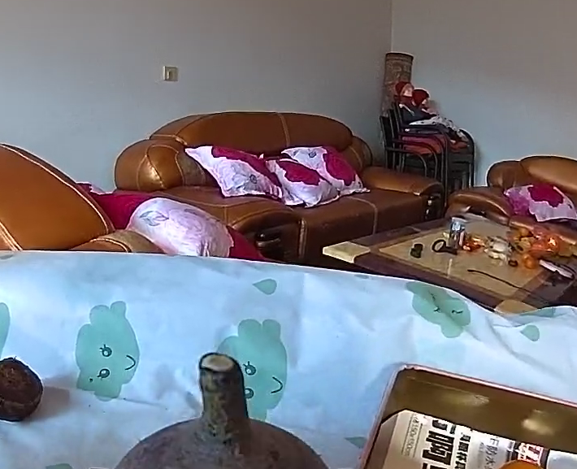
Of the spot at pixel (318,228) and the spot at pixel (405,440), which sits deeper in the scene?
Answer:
The spot at pixel (318,228).
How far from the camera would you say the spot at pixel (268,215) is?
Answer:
222 centimeters.
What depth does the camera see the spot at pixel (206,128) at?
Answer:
280 centimeters.
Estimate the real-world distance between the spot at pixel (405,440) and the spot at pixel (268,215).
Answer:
199 centimeters.
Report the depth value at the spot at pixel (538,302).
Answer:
145 centimeters.
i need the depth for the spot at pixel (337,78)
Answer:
402 centimeters.
